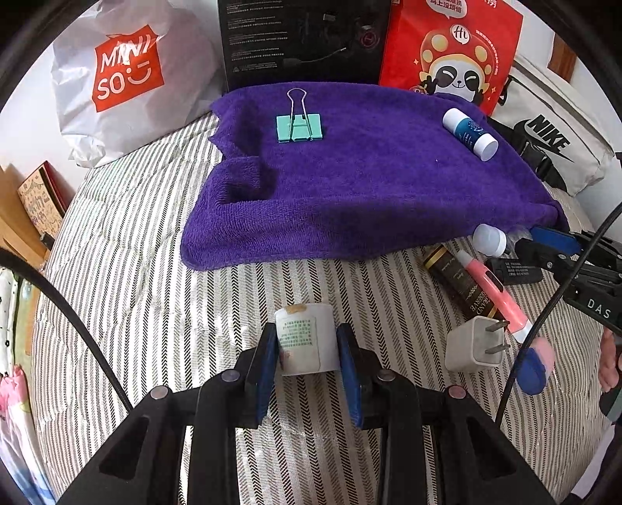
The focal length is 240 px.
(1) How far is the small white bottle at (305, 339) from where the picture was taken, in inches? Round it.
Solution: 4 inches.
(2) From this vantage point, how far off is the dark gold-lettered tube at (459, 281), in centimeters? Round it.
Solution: 13 centimeters.
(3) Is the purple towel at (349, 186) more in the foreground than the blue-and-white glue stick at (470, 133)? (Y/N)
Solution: Y.
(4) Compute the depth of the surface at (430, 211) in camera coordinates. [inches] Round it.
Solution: 5 inches.
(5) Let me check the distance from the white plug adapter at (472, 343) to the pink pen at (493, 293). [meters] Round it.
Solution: 0.05 meters.
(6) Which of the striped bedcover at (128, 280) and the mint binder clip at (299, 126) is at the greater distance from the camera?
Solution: The mint binder clip.
